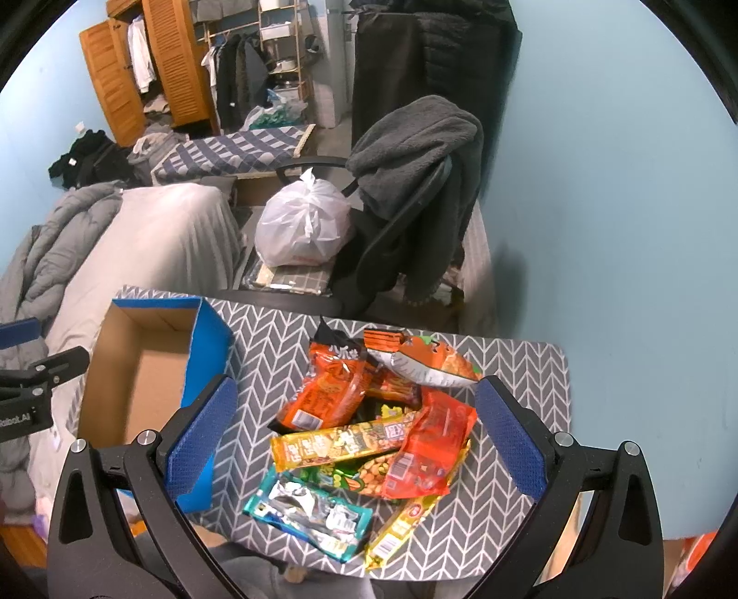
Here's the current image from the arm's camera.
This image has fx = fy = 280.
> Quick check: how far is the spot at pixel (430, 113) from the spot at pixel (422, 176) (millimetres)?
138 mm
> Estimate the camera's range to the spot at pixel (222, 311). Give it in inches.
It's about 18.9 in away.
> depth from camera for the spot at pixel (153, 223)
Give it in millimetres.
I'd estimate 1006 mm.
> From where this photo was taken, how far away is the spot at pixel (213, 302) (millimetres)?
It's 491 mm away.
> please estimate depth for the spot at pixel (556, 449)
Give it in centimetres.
6.2 cm from the camera.
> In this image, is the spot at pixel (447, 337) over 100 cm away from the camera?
Nope
